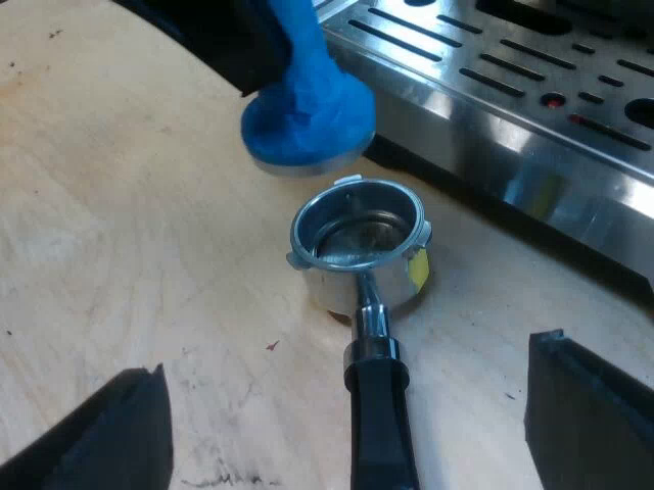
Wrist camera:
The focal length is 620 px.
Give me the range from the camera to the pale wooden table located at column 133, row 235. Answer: In camera coordinates, the pale wooden table located at column 133, row 235 has a depth of 0.343 meters.
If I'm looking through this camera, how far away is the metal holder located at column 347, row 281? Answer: By my estimate, the metal holder located at column 347, row 281 is 0.256 meters from the camera.
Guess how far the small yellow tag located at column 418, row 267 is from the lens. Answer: The range from the camera to the small yellow tag located at column 418, row 267 is 0.266 meters.
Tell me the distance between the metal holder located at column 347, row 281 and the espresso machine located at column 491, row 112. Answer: The direct distance between the metal holder located at column 347, row 281 and the espresso machine located at column 491, row 112 works out to 0.103 meters.
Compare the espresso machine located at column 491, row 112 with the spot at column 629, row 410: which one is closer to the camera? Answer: Of the espresso machine located at column 491, row 112 and the spot at column 629, row 410, the lower depth value goes to the spot at column 629, row 410.
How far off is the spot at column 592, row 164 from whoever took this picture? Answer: Seen from the camera, the spot at column 592, row 164 lies at a depth of 0.253 meters.
